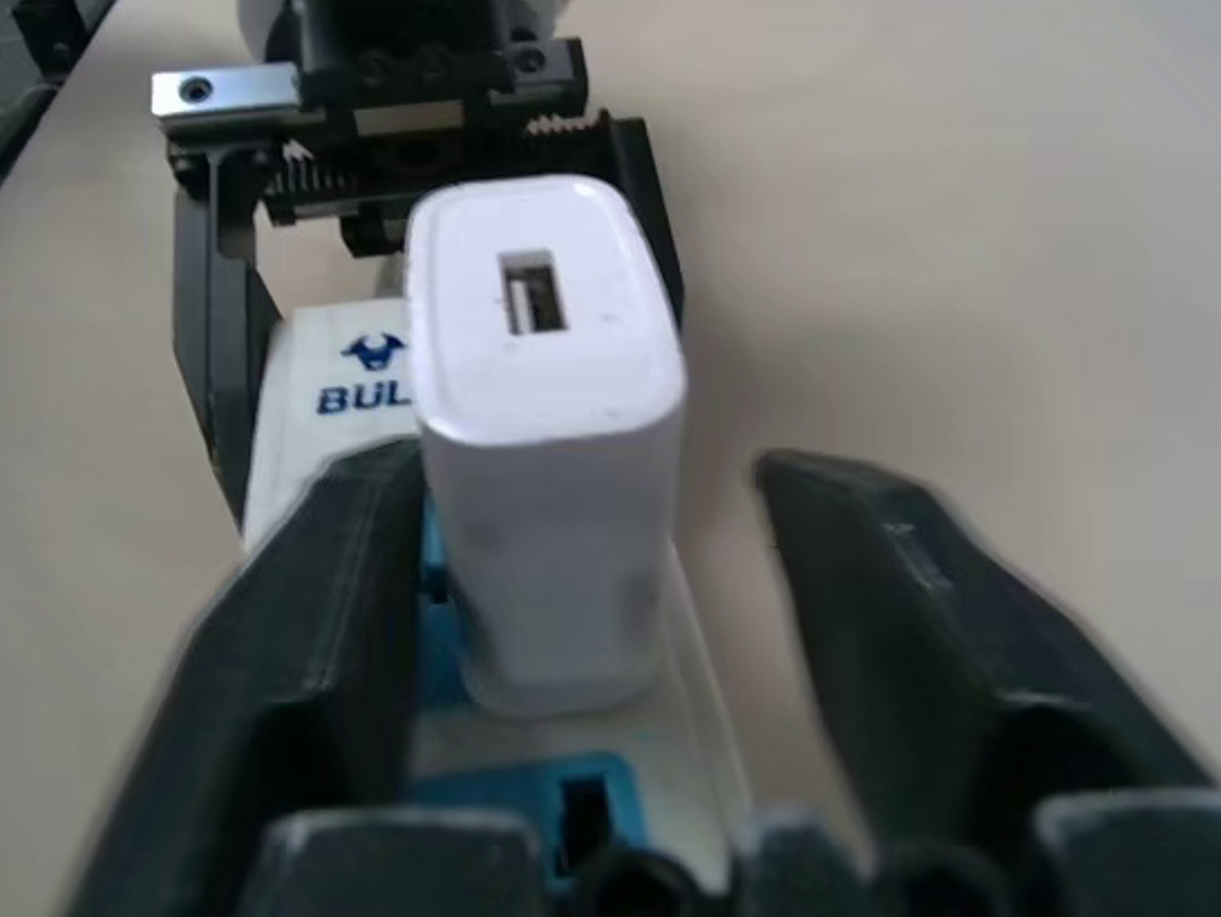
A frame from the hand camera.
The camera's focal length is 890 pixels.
### Before I do anything, I need to know how wide the white charger is.
A: 0.5 cm B: 4.9 cm C: 1.1 cm D: 2.3 cm
D

### Measure longest side of the white charger.
A: 2.6 cm B: 9.0 cm C: 6.0 cm D: 4.0 cm
C

### How far back from the lens is the white charger?
A: 7.5 cm B: 4.3 cm
A

